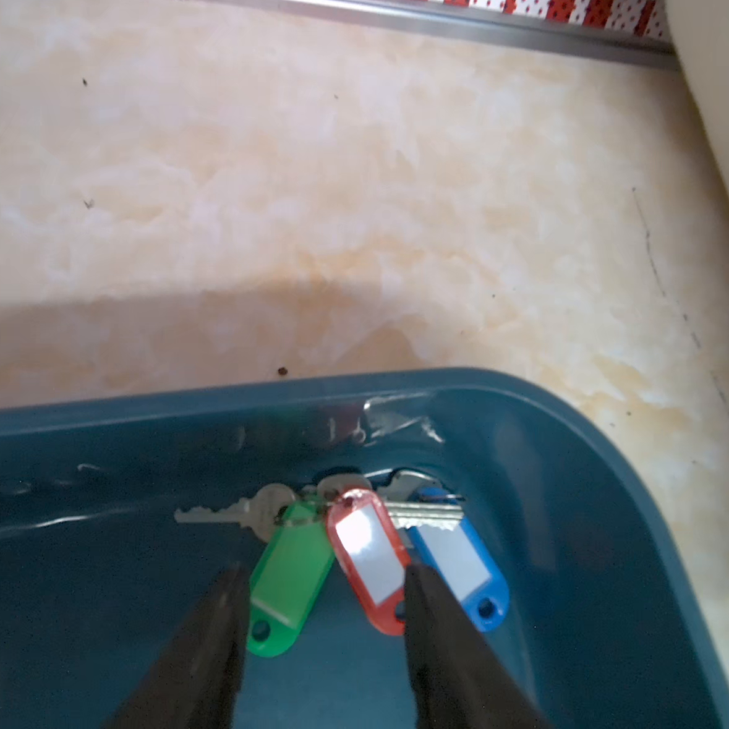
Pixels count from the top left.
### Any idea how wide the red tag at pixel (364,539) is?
22 millimetres

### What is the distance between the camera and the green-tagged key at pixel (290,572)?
137 millimetres

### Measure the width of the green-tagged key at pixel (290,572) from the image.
22 millimetres

